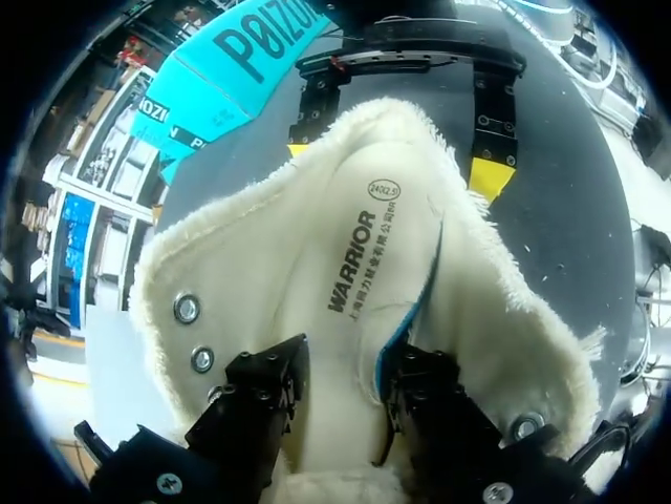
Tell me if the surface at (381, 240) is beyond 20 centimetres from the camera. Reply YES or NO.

NO

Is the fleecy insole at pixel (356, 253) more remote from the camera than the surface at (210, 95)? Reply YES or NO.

NO

